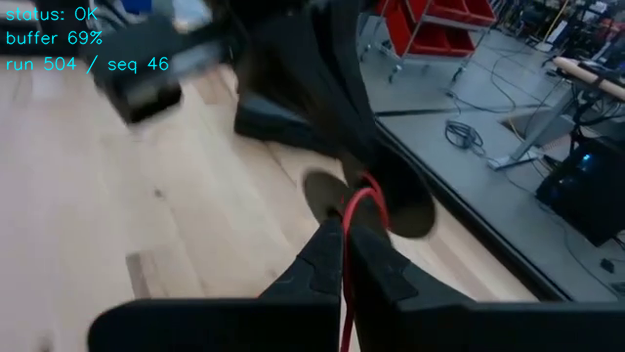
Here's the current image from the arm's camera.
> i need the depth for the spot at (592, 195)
6.0 ft
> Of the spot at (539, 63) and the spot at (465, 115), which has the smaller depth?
The spot at (465, 115)
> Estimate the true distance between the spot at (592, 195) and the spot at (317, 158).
7.1 ft
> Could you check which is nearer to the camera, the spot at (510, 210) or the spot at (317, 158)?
The spot at (317, 158)
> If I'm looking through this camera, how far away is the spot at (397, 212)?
0.5 ft
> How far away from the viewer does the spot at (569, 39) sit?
14.0 ft
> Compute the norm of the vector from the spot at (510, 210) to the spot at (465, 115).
3.9 ft
